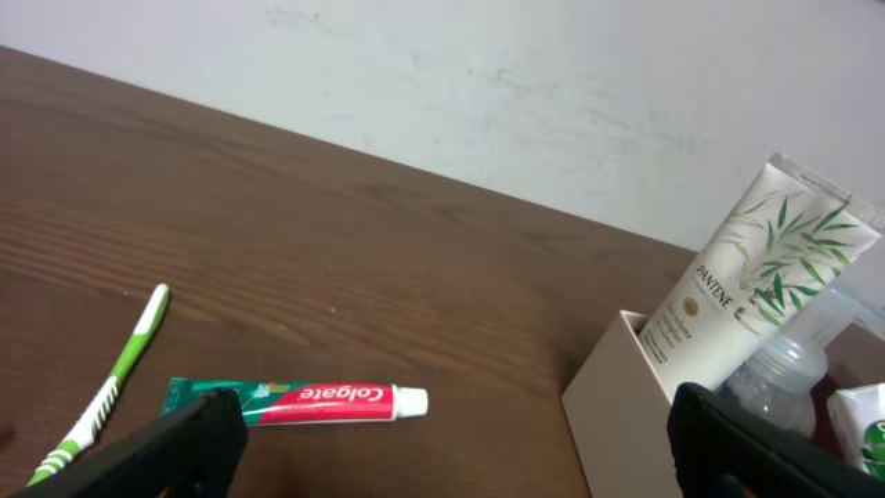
Would you be wrong to say the Pantene tube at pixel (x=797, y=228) is in neither the centre nor the left of the picture?
Answer: No
If I slice the image with a vertical cut through the gripper, which piece, right or left, would not contain the bottle at pixel (x=776, y=378)?
Answer: Left
Would the Pantene tube get closer to the centre if the camera's view shifted right?
Answer: Yes
